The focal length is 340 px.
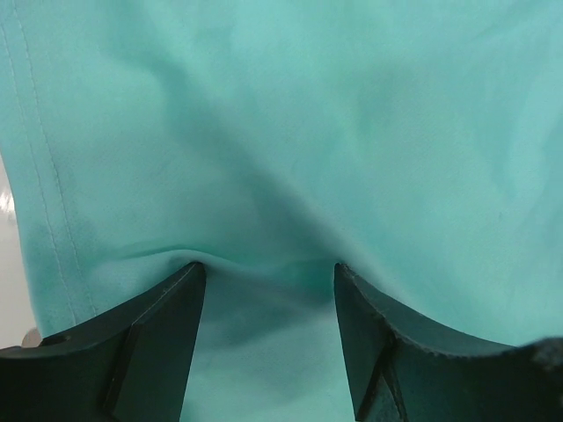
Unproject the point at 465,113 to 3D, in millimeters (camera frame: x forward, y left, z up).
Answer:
(164, -86, 48)

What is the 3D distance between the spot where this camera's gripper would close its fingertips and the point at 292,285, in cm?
1.6

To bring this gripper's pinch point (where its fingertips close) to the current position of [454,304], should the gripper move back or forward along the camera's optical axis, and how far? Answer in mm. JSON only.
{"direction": "forward", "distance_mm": 29}

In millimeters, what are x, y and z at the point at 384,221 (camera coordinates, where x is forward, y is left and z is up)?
(164, -47, -3)

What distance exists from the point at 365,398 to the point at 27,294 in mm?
132

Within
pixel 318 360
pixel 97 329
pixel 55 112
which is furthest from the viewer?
pixel 318 360

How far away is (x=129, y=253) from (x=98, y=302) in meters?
0.024

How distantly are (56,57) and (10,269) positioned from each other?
83 mm

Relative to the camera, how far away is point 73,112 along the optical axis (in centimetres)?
12.9

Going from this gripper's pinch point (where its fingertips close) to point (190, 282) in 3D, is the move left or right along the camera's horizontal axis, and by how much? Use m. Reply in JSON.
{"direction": "left", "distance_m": 0.027}

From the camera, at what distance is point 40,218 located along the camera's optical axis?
132 mm

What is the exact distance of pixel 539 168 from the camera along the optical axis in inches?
6.95

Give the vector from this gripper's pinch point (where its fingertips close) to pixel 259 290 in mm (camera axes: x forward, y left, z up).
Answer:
(3, 4, -9)

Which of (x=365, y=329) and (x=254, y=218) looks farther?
(x=254, y=218)

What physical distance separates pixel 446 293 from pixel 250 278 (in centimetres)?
10.2

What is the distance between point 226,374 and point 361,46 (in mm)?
156

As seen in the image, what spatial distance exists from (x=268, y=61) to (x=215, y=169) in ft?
0.161

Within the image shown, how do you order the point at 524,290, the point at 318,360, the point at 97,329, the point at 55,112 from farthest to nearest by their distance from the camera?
1. the point at 524,290
2. the point at 318,360
3. the point at 55,112
4. the point at 97,329

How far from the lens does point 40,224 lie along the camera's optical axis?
0.132 metres

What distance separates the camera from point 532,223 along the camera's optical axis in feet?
0.595

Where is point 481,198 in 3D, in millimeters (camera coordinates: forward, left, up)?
(172, -98, 8)

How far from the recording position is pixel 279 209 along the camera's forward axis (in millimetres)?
151

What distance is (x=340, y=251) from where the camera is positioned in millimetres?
160

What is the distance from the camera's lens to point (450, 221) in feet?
0.559

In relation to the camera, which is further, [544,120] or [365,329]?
[544,120]

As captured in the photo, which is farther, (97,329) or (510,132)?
(510,132)

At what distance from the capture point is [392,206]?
0.164m
